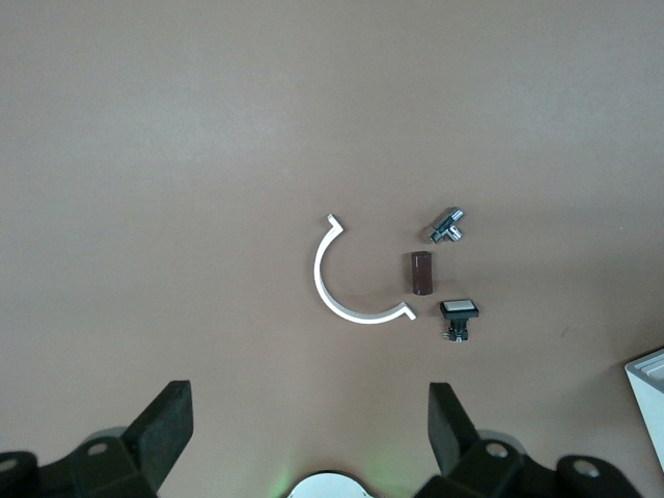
Input: Is the gripper to the left of the dark cylinder @ (420, 259) in the image? Write 1 for yes and 0 for no.
Output: 1
Input: Looking at the image, how far left or right of the fingertips is the white curved bracket @ (402, 308)?
Output: Right: 109 millimeters.
Input: What vertical offset, in the gripper frame, lies between the dark cylinder @ (420, 259) and the gripper's approach axis?
Output: Up: 16 millimeters.
Input: Would a 990 millimeters advance of the TCP along its approach vector fall short of the white curved bracket @ (402, 308)? Write 1 for yes and 0 for no.
Output: 0
